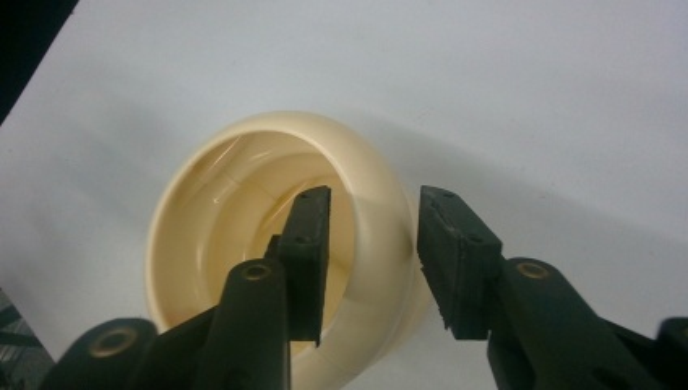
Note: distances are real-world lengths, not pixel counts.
**Question:** Give an estimate of the distance between pixel (388, 254) and pixel (231, 202). Roughly is fine.
**Answer:** 8 cm

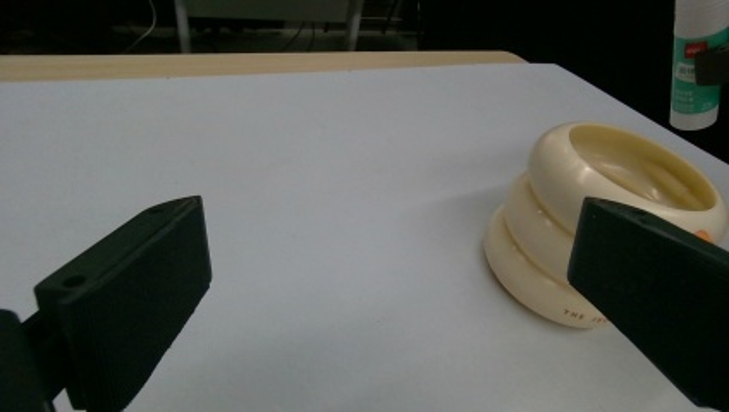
**Question:** Give an estimate of the distance between pixel (518, 198) and pixel (141, 230). Roughly is fine.
**Answer:** 21 cm

